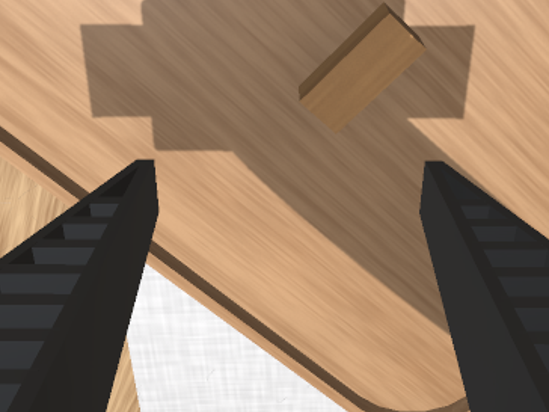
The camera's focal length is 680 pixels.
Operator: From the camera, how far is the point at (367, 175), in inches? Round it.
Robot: Around 11 in.
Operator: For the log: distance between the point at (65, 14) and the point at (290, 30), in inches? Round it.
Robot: Around 3 in.
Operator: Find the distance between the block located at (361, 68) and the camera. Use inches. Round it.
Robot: Around 10 in.
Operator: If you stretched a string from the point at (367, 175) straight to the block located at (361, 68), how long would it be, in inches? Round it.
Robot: Around 2 in.
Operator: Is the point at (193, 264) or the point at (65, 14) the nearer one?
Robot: The point at (65, 14).
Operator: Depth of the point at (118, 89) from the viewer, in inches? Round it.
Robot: Around 11 in.
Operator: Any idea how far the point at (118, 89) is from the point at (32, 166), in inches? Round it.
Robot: Around 2 in.
